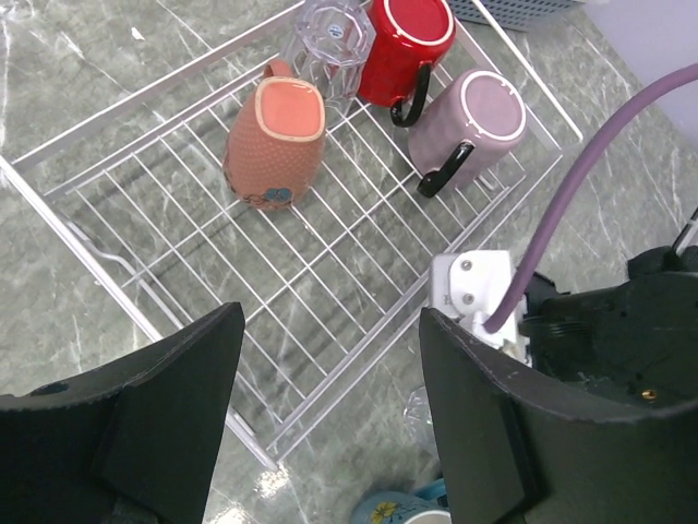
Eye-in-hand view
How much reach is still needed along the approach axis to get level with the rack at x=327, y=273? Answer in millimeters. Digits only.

191

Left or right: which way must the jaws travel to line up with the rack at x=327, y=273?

left

